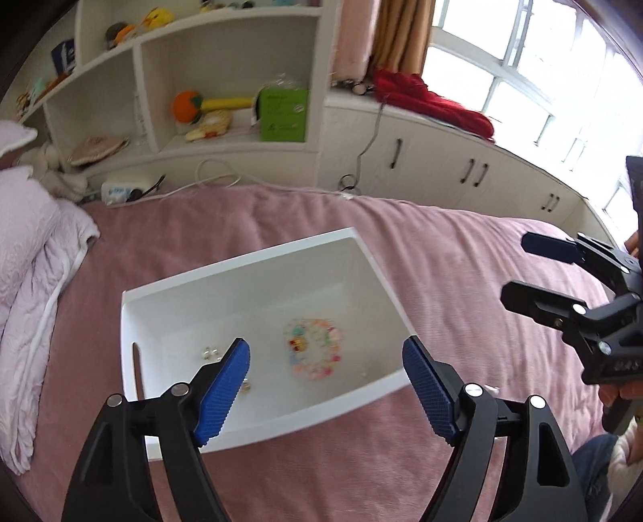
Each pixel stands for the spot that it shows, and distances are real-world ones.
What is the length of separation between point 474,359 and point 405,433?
0.15m

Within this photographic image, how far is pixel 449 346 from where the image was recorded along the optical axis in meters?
0.32

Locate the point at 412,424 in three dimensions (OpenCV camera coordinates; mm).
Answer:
(109, 182, 252)

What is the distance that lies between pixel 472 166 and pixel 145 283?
3.791 feet

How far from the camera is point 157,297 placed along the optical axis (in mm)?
230

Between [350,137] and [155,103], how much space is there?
0.63m

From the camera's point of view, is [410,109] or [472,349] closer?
[472,349]

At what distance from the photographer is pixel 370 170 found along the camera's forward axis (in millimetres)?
875

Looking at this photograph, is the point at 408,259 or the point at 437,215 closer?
the point at 408,259

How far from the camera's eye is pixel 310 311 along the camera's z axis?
0.33m

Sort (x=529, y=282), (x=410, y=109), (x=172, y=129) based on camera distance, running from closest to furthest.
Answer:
(x=529, y=282), (x=172, y=129), (x=410, y=109)

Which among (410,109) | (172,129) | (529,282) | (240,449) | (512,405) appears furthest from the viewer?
(410,109)

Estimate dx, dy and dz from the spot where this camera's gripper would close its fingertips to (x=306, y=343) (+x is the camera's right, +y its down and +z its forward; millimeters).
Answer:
(-22, 49, 176)

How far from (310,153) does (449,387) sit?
51.2 centimetres

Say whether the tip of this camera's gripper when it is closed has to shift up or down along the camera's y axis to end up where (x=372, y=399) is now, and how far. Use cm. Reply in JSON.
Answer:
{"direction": "down", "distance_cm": 6.7}

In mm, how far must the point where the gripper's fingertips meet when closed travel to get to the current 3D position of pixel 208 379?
66

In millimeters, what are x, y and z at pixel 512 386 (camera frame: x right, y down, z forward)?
(302, 174, 280)

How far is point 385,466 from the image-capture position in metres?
0.22

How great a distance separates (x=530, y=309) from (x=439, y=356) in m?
0.23

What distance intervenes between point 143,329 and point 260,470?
216mm

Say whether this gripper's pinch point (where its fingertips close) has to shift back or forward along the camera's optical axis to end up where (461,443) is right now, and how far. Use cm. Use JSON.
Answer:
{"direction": "back", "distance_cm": 7.7}

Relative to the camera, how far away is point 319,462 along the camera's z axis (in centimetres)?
22.0

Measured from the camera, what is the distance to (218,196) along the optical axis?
426mm

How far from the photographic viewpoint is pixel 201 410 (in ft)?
0.22

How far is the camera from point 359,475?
213mm

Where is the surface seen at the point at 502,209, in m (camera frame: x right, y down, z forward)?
(0.945, -0.362, 1.018)

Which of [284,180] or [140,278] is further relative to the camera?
[284,180]
